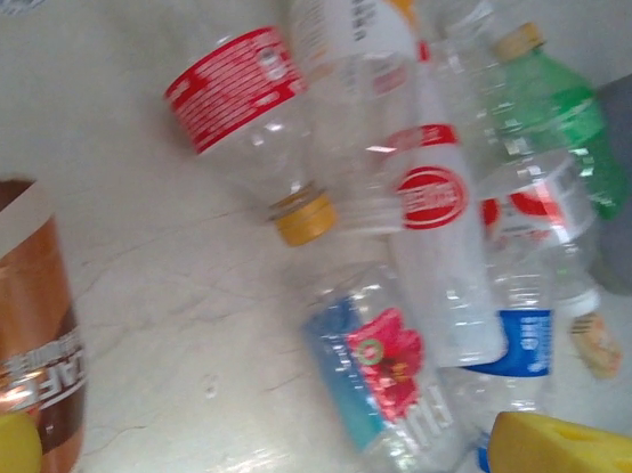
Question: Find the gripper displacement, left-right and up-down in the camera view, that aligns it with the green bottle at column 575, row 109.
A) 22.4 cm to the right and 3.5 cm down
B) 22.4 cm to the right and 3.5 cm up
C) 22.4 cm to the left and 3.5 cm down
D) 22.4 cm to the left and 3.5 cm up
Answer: B)

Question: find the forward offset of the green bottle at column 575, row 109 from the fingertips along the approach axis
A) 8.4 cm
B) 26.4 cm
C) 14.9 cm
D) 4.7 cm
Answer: B)

